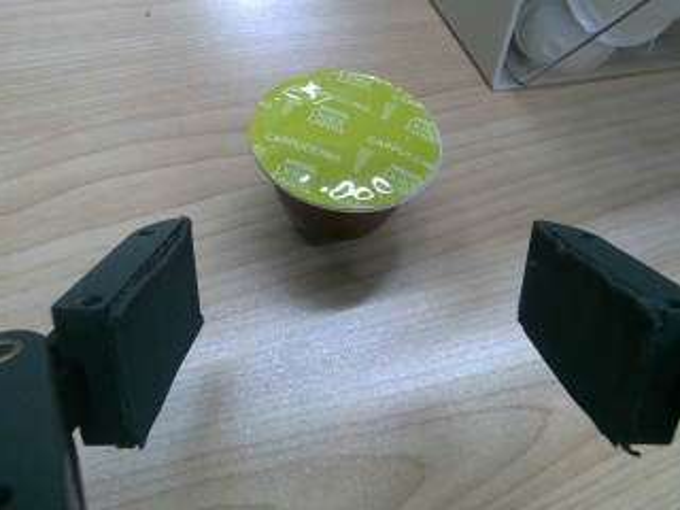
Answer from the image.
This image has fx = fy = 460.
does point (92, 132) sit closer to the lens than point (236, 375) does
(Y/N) N
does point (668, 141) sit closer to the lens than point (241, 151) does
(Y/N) N
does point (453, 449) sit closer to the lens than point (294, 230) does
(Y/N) Y
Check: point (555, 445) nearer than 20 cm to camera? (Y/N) Y
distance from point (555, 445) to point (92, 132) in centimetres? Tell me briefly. roughly 18.4 cm
